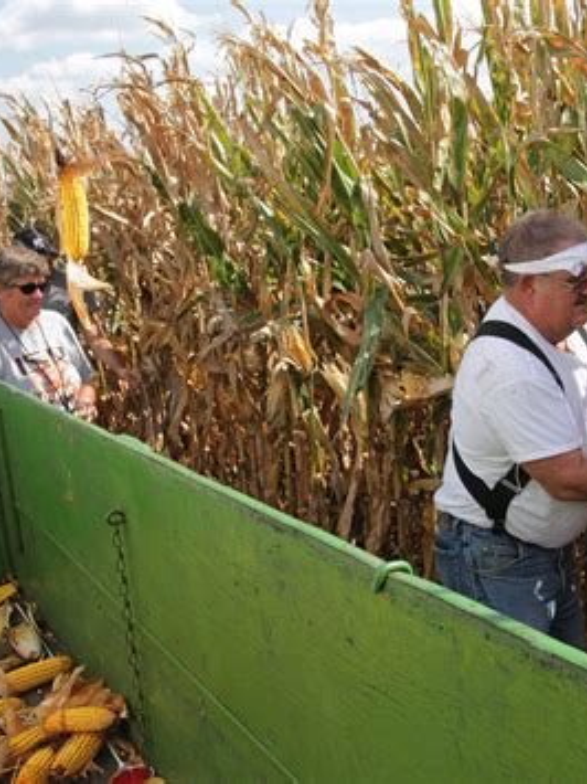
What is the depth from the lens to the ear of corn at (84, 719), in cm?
339.6
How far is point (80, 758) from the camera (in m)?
3.314
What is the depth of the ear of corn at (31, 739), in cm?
343.4
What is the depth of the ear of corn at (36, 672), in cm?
396.1
